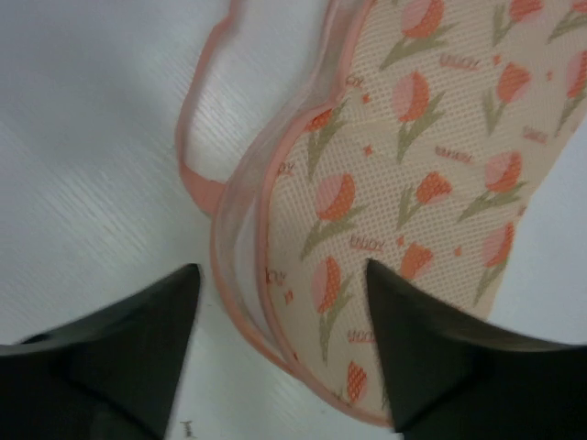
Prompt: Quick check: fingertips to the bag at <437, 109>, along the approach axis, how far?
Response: 0.106 m

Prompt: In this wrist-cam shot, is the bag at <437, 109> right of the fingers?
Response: yes

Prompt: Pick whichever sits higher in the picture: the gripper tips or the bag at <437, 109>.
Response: the bag at <437, 109>

